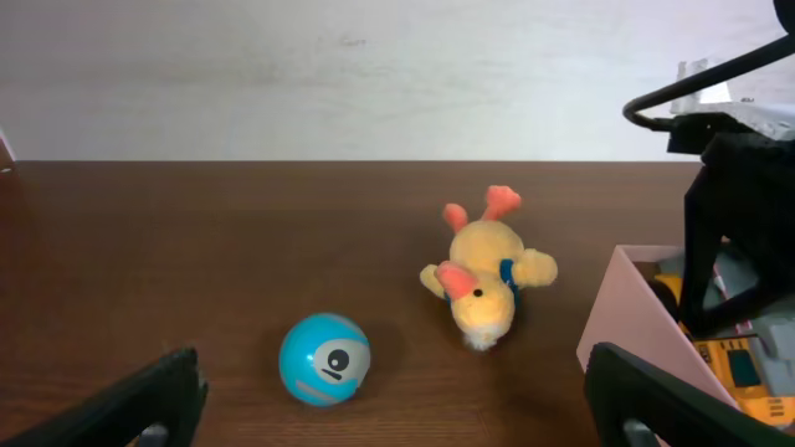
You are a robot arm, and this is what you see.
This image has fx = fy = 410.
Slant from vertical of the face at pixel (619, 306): 1°
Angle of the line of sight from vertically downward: 58°
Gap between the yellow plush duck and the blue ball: 74 millimetres
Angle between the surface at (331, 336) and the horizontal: 14°
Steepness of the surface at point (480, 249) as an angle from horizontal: 26°
